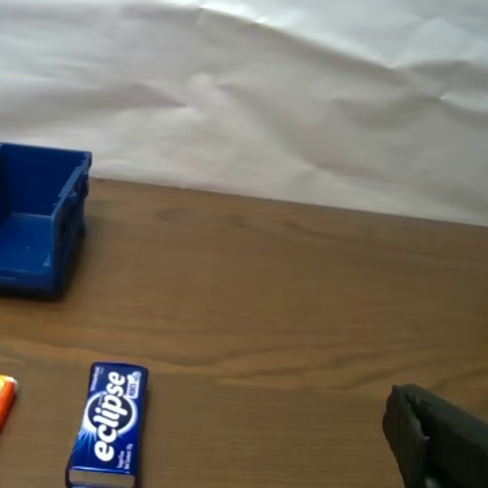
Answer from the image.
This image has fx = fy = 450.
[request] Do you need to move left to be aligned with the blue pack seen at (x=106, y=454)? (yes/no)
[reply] yes
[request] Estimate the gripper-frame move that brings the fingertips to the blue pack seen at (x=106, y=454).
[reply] 1.7 inches to the left / 5.5 inches down / 3.4 inches forward
